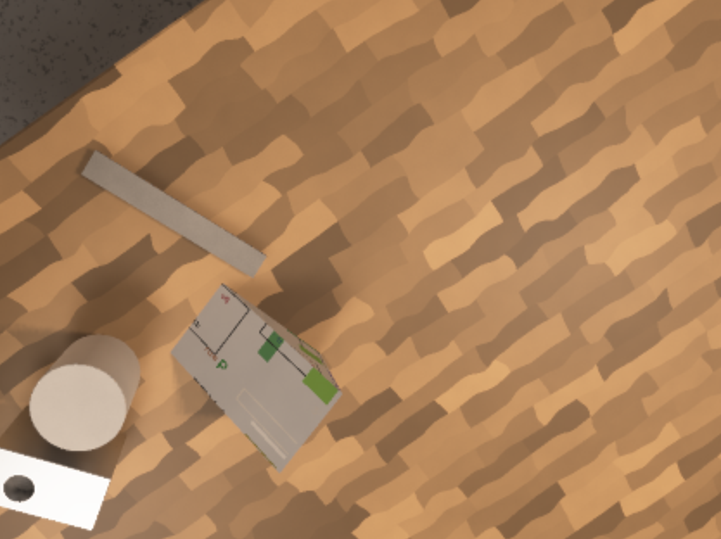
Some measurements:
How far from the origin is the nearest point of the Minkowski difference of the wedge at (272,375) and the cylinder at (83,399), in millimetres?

20

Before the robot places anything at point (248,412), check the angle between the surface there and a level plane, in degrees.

45

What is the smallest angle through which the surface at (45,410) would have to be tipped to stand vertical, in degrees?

90

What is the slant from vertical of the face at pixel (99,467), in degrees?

2

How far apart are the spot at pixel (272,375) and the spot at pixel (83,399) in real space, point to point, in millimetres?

102

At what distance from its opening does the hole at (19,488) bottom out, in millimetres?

13

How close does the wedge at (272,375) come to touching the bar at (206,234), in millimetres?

13

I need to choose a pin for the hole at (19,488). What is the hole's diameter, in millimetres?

16

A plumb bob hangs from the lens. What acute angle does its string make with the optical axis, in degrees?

16

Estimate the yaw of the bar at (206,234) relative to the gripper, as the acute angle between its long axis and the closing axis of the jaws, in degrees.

32

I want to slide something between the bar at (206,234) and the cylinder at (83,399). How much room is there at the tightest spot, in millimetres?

77

